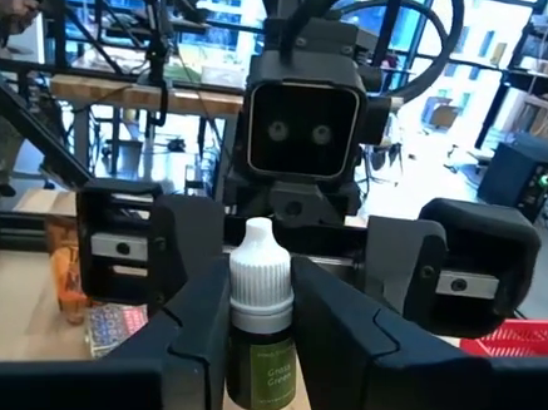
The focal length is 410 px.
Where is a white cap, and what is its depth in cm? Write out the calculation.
Location: (262, 297)
Edge pixels: (259, 218), (262, 332)
Apparent size = √((262 − 259)² + (332 − 218)²) = 114 px
True size ≈ 2.7 cm
Depth = focal length × true size / apparent size = 410 × 2.7 / 114 = 9.7 cm
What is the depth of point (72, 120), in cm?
155.0
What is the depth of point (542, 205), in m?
3.08
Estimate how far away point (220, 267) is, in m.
0.10
